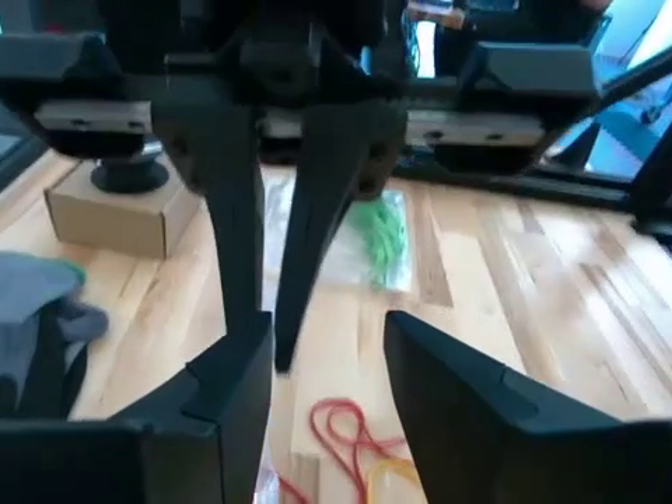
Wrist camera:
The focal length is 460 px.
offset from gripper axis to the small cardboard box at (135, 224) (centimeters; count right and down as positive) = (-14, 5)
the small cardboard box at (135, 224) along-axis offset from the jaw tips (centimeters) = 27
